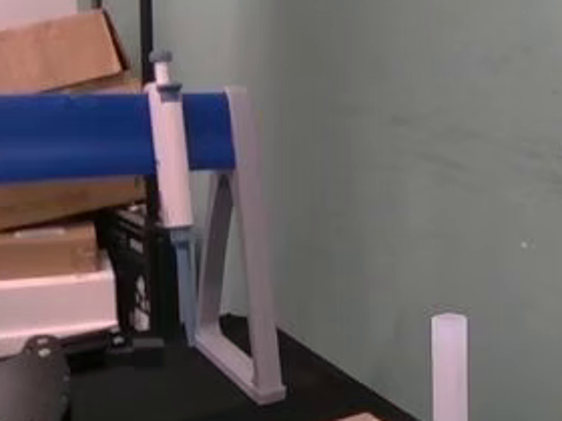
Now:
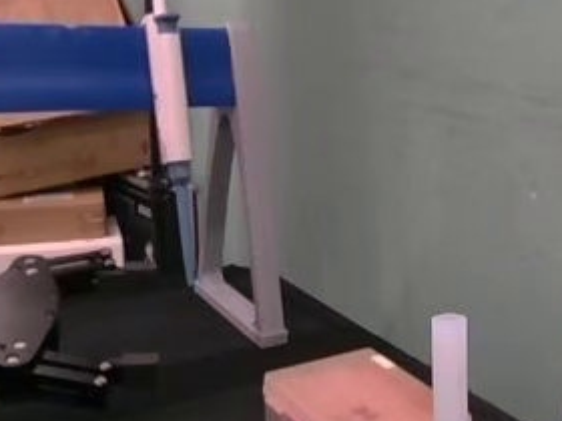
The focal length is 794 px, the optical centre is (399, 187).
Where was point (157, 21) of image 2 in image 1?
[160, 90]
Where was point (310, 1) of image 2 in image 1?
[303, 44]
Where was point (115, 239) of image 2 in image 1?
[107, 274]
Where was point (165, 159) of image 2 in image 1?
[167, 222]
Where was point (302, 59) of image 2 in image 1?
[295, 101]
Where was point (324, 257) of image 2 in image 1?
[316, 296]
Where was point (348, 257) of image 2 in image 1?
[340, 297]
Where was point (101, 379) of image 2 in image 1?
out of view
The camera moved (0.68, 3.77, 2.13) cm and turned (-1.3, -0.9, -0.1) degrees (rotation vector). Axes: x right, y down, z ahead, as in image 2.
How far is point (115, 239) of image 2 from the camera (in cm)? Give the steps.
Same point in image 1: (107, 274)
Lens distortion: small
Corrected for the turn = (107, 274) rotated by (1.3, 0.9, 0.1) degrees = (122, 255)
Disparity in y = 255 − 239 = 16 px
Pixels from centre = 255 − 187 = 68 px
Depth = (focal length × move down − pixels from centre × move ahead) / disparity = (794 × 3.77 − 68 × 2.13) / 16 = (2993.38 − 144.84) / 16 = 2848.54 / 16 = 178.0 cm
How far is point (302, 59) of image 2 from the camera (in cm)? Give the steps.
Same point in image 1: (295, 101)
Lens distortion: small
Corrected for the turn = (295, 101) rotated by (1.3, 0.9, 0.1) degrees = (308, 83)
Disparity in y = 83 − 59 = 24 px
Pixels from centre = 83 − 187 = -104 px
Depth = (focal length × move down − pixels from centre × move ahead) / disparity = (794 × 3.77 − (-104) × 2.13) / 24 = (2993.38 − (-221.52)) / 24 = 3214.9 / 24 = 134.0 cm
